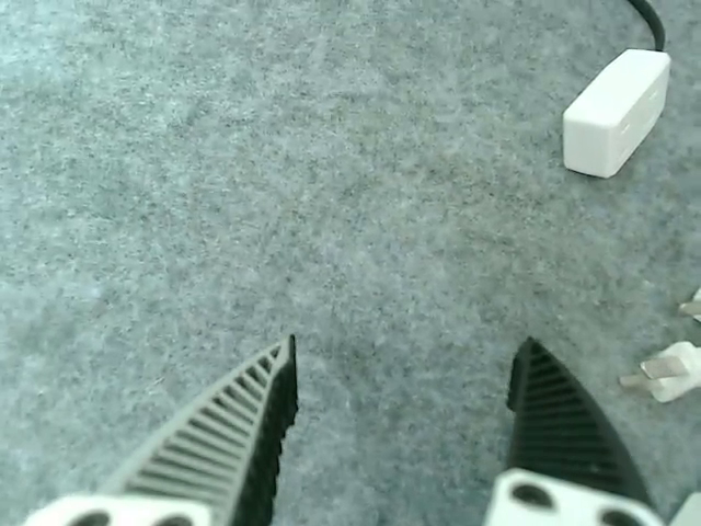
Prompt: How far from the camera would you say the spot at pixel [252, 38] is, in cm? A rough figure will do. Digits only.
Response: 20

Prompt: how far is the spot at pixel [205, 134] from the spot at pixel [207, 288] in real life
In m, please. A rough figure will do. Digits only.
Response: 0.06

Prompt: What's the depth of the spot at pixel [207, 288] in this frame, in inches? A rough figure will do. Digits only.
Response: 7

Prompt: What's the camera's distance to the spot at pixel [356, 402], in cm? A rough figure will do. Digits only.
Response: 16

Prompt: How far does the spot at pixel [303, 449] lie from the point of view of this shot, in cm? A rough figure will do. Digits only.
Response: 16

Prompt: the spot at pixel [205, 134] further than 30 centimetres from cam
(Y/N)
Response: N

